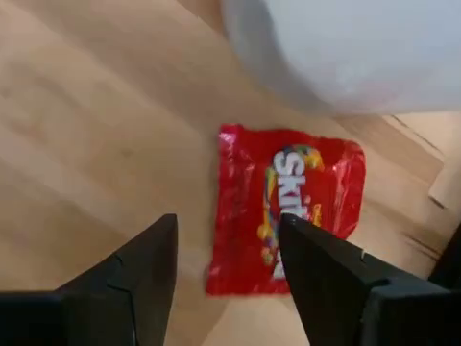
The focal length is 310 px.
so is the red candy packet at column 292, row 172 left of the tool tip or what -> no
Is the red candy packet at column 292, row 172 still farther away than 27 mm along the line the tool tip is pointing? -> yes
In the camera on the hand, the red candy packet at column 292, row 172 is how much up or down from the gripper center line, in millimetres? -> up: 5 mm
